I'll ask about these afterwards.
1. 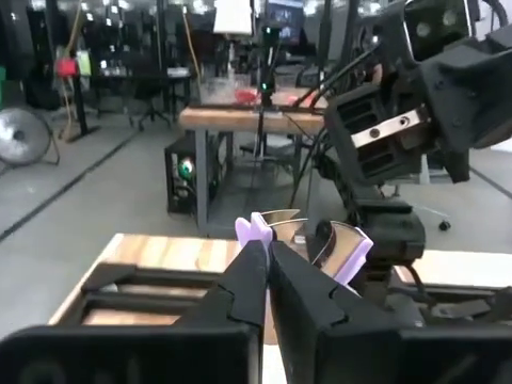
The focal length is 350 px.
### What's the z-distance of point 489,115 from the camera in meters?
around 0.21 m

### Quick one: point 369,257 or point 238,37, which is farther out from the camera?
point 238,37

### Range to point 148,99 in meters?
around 4.35 m

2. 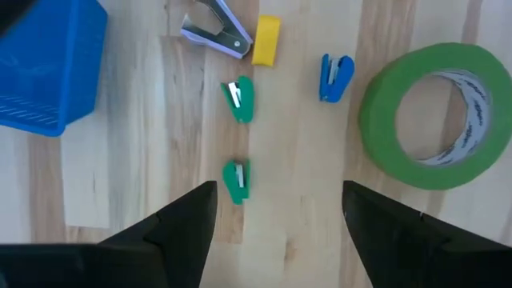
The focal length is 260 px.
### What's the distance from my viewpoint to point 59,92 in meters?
around 0.23 m

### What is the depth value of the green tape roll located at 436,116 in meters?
around 0.23 m

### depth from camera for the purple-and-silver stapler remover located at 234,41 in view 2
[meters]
around 0.21 m

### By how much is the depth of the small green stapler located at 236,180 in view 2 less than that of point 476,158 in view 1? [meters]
3.56 m

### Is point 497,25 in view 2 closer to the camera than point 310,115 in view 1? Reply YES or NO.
YES

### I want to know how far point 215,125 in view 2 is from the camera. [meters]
around 0.23 m

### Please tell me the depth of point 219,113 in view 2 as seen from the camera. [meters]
around 0.23 m

